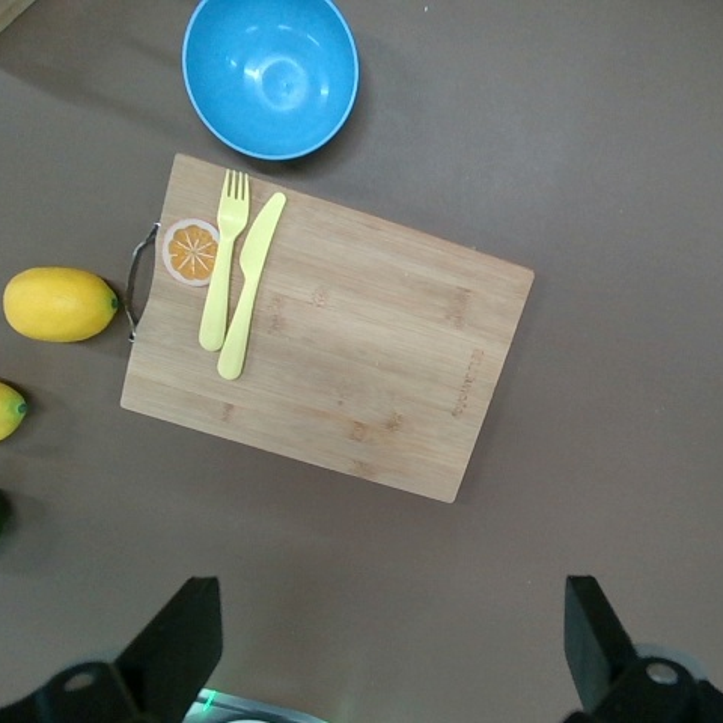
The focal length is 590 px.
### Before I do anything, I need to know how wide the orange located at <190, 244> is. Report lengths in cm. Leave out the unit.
4.4

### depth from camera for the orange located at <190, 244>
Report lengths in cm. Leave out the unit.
50.4

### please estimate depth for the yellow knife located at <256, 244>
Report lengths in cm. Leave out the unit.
50.7

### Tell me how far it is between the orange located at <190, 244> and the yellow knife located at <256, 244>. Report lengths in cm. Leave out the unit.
5.7

